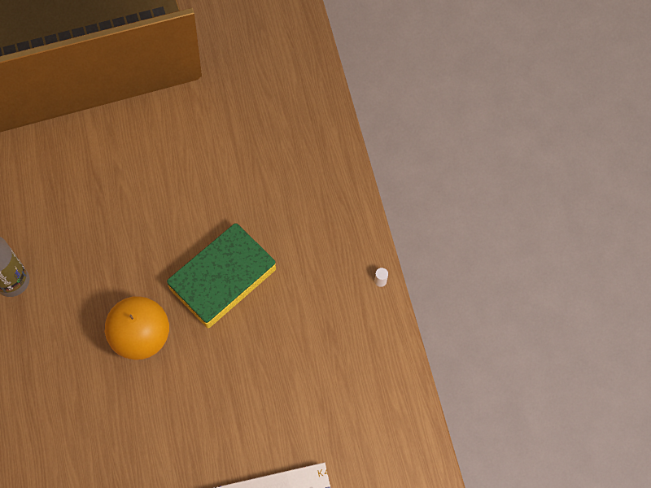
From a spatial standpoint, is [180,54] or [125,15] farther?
[125,15]

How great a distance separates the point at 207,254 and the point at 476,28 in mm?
1244

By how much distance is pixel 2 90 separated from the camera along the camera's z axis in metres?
1.145

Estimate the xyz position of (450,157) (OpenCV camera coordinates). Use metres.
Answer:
(0.269, -0.187, 2.054)

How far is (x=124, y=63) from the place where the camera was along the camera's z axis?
46.38 inches

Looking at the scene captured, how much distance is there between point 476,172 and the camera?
2.040 m

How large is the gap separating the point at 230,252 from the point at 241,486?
0.284 m

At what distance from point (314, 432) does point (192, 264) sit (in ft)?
0.822

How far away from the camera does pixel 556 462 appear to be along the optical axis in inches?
70.68

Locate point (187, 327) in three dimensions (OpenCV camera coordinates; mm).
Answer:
(-168, 101, 1158)

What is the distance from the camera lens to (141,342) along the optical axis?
1.088 m

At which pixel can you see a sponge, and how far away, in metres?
[221,275], 1.158 metres

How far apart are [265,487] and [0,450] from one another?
31.1 cm

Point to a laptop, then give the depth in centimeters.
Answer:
(91,56), 113.3 centimeters

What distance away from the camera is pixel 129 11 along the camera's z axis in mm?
1329

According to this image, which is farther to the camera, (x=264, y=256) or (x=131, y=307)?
(x=264, y=256)

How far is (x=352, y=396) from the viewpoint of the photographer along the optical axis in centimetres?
112.7

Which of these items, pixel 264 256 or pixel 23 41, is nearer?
pixel 264 256

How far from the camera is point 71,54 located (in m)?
1.113
